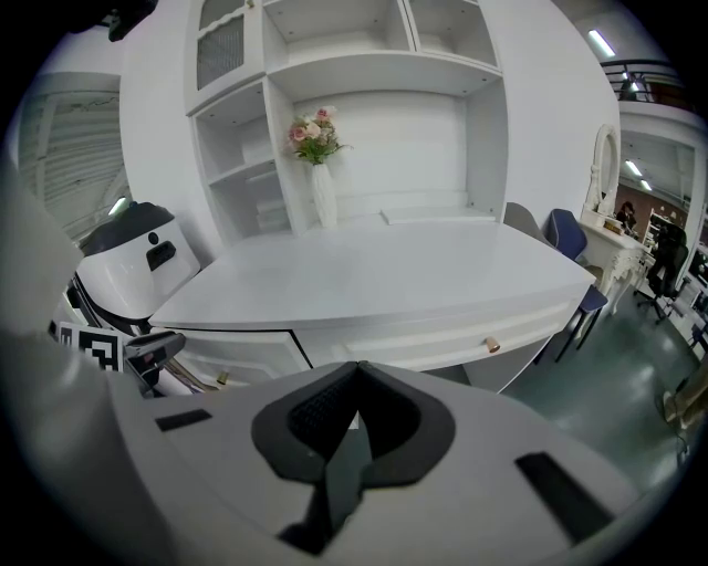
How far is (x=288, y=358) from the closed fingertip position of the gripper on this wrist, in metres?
0.154

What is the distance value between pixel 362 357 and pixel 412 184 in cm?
69.7

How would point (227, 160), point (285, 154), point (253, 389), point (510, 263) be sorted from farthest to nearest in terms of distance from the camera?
1. point (227, 160)
2. point (285, 154)
3. point (510, 263)
4. point (253, 389)

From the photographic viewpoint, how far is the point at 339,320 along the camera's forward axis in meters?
0.195

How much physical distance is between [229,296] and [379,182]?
663 mm

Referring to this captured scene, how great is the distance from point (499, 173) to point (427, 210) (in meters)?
0.299

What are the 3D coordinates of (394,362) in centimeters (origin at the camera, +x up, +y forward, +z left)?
(-13.0, 26.2, -5.8)

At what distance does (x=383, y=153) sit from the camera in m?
0.566

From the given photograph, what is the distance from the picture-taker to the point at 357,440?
2.158 ft

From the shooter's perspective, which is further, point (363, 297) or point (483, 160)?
point (483, 160)

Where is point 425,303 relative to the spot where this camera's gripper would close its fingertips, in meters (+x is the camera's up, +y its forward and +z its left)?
(0.029, 0.091, -0.088)

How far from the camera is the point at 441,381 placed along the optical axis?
7.5 centimetres

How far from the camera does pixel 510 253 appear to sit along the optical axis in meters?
0.289

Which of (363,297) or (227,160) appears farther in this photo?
(227,160)

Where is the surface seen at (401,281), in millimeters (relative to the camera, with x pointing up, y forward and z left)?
(4, 242, -61)

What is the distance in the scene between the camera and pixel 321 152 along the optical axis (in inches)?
16.34

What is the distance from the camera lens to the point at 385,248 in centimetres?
35.1

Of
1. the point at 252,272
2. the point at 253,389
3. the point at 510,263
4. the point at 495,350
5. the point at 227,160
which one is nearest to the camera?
the point at 253,389

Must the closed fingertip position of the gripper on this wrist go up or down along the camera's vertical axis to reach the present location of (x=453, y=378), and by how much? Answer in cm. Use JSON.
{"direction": "down", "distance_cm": 46.3}

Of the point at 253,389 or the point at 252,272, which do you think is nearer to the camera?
the point at 253,389

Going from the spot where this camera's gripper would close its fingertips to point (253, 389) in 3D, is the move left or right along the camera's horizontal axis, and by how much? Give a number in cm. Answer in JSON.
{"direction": "left", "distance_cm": 4.4}

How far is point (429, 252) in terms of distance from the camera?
12.34 inches

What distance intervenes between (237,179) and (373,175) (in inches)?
21.04

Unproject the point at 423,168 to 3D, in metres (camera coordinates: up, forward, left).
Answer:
(0.481, 0.595, -0.266)

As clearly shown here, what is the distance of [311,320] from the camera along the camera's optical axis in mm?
196

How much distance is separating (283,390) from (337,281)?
0.199m

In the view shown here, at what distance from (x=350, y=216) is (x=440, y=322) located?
1.986 feet
